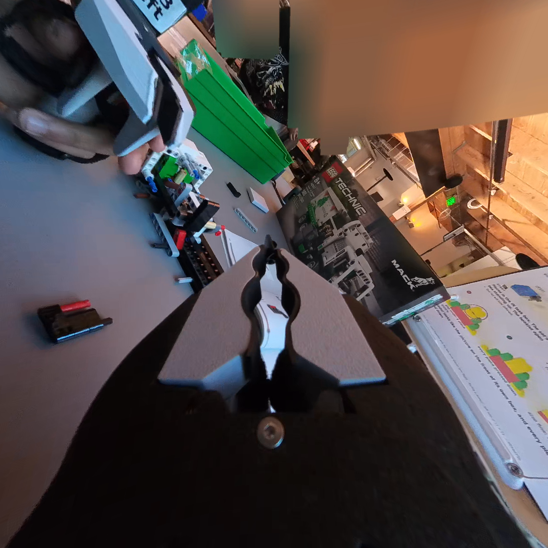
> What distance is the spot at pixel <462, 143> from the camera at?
~471.2 centimeters
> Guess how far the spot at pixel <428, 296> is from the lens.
~32.4 centimeters
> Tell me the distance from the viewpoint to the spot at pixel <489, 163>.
~437.2 centimeters
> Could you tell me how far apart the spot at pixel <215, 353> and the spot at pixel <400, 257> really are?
~35.7 centimeters
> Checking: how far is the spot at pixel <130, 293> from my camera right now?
~18.1 centimeters
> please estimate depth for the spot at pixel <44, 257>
~15.1 centimeters
